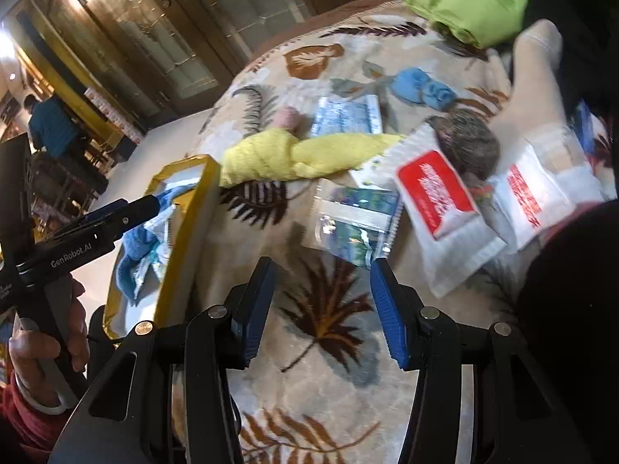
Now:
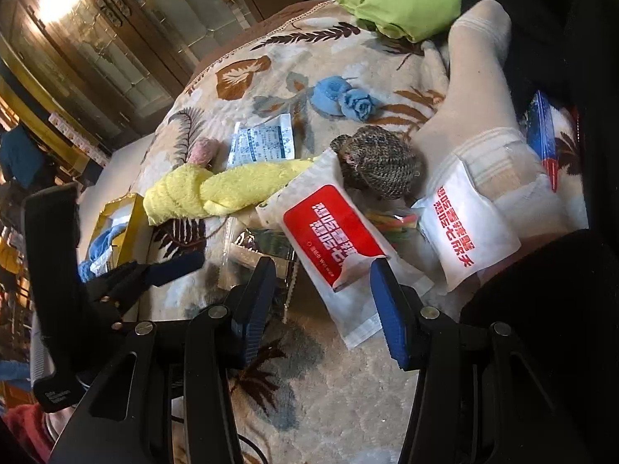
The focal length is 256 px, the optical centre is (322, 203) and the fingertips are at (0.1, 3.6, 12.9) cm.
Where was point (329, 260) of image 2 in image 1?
[433, 211]
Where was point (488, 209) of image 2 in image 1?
[551, 181]
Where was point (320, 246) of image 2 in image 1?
[426, 199]
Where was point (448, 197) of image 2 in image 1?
[520, 171]
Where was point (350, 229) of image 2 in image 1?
[450, 188]
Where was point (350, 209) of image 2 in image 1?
[451, 171]
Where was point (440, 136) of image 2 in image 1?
[509, 126]
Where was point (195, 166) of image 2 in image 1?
[284, 130]
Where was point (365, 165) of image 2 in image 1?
[458, 140]
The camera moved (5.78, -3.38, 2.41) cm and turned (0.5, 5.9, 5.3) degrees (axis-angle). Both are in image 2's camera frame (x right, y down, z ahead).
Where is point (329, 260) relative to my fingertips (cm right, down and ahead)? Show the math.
In image 1: (433, 211)
Lens distortion: too large to triangulate
Depth ≈ 15.5 cm
Right of the camera = (x - centre x) * depth / focal length = (329 - 322) * 15.5 / 256 = 0.4 cm
Down from the camera = (y - centre y) * depth / focal length = (260 - 203) * 15.5 / 256 = 3.5 cm
From the fingertips = (right, down, depth) - fingertips = (0.4, 3.5, 15.5) - (0.1, 3.6, 12.9) = (0.3, -0.1, 2.6) cm
Between the fingers? no
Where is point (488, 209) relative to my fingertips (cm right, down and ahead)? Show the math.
In image 1: (551, 181)
Lens distortion: too large to triangulate
Depth ≈ 12.6 cm
Right of the camera ≈ 9.6 cm
Down from the camera ≈ 0.3 cm
From the fingertips = (right, down, depth) - fingertips = (9.6, 0.3, 12.6) - (0.1, 3.6, 12.9) = (9.5, -3.3, -0.3) cm
Between the fingers? no
